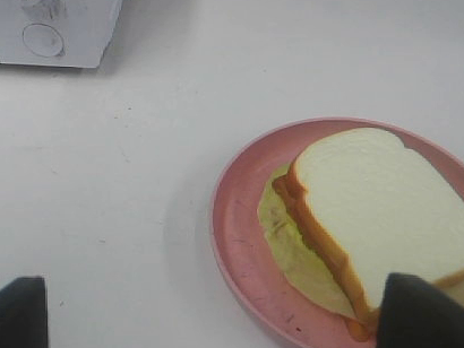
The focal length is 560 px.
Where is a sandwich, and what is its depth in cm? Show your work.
Pixel: (361, 210)
Edge pixels: (311, 299), (440, 175)
Apparent span = √((440 − 311)² + (299 − 175)²) = 179 px
Real span ≈ 12.7 cm
Distance from the camera = focal length × real span ÷ apparent span = 560 × 12.7 ÷ 179 = 39.7 cm
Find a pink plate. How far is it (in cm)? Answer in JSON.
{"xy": [250, 270], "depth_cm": 39.9}
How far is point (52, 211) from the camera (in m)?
0.438
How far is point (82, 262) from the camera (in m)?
0.409
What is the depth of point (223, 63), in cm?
55.7
